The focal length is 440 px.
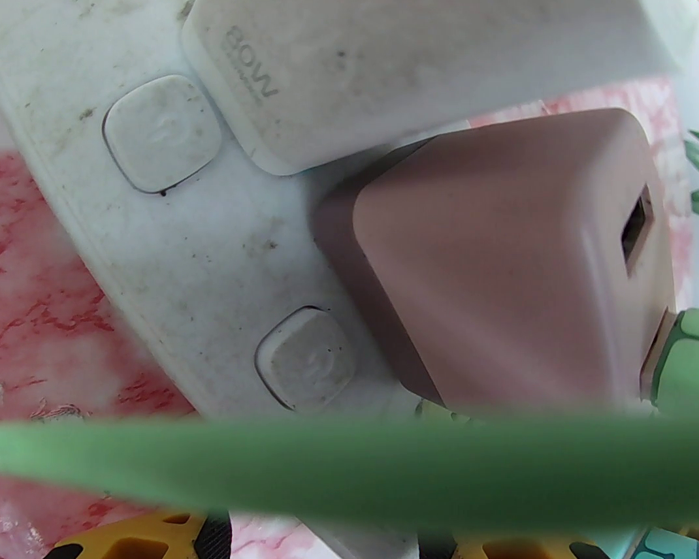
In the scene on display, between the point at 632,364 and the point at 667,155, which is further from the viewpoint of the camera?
the point at 667,155

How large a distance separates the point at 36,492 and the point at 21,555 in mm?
21

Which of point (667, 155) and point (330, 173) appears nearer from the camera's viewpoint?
point (330, 173)

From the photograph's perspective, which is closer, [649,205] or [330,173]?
[649,205]

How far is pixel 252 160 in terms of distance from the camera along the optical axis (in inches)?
2.39

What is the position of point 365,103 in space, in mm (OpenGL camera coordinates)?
(2, 17, -40)

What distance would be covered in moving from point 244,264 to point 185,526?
0.052m

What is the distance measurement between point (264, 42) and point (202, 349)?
0.042 m

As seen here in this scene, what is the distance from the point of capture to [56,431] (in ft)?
0.230

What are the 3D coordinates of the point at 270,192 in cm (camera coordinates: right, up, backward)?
(-1.1, 1.3, -6.3)

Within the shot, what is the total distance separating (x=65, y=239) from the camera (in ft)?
0.237

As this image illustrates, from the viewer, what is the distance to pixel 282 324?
6.7 centimetres

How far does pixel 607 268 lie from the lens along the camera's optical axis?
3.5cm

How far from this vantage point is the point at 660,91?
0.960 feet

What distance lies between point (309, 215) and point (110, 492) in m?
0.072

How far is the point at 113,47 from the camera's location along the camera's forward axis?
0.048 m

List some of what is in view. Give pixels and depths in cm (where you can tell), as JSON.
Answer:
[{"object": "pink charger", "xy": [503, 255], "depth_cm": 4.1}, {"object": "green cable", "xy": [334, 471]}, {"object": "white charger", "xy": [406, 46]}]

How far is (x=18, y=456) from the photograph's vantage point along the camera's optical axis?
0.066m
